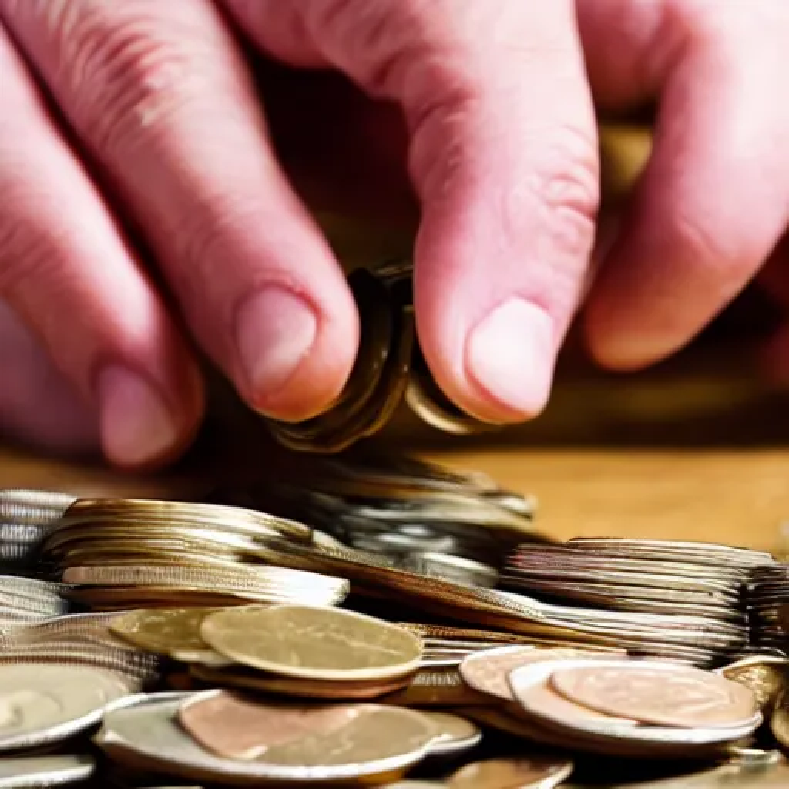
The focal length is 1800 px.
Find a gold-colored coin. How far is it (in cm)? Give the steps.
Pixel: (293, 683)
Opposite edges: (190, 672), (406, 686)
Span in pixels = √((406 - 190)² + (686 - 672)²) = 216 px
Physical span ≈ 2.0 cm
Distance = focal length · physical span / span in pixels = 1800 · 2.0 / 216 = 16.7 cm
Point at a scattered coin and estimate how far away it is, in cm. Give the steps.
Pixel: (279, 763)
Opposite edges: (97, 745), (427, 751)
Span in pixels = √((427 - 97)² + (751 - 745)²) = 330 px
Physical span ≈ 2.9 cm
Distance = focal length · physical span / span in pixels = 1800 · 2.9 / 330 = 15.8 cm
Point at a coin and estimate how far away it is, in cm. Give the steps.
Pixel: (618, 732)
Opposite edges: (513, 692), (735, 741)
Span in pixels = √((735 - 513)² + (741 - 692)²) = 227 px
Physical span ≈ 2.0 cm
Distance = focal length · physical span / span in pixels = 1800 · 2.0 / 227 = 15.9 cm
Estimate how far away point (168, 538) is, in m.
0.19
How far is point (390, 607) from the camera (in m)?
0.19
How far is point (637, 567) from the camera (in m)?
0.19
